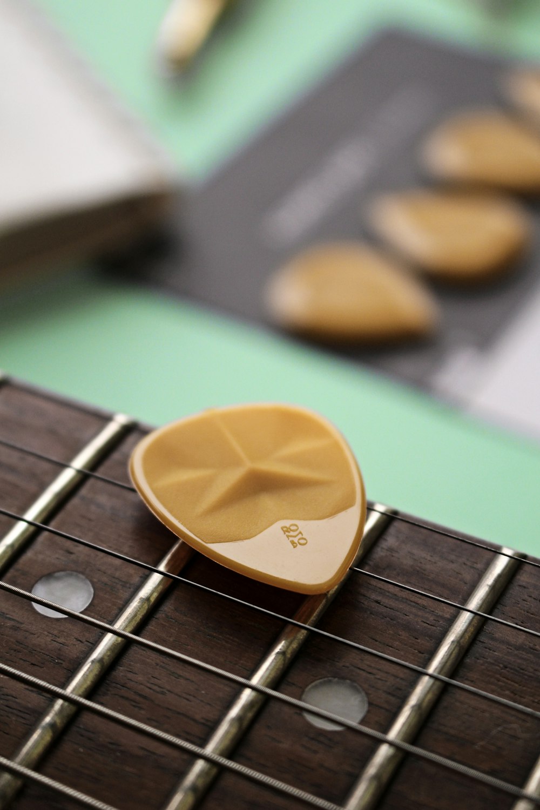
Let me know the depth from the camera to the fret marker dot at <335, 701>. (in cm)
15.0 cm

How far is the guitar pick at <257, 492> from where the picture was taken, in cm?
16.2 cm

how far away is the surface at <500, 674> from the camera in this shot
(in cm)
15.2 cm

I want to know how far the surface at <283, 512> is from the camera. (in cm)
16.0 cm

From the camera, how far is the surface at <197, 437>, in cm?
16.8 cm

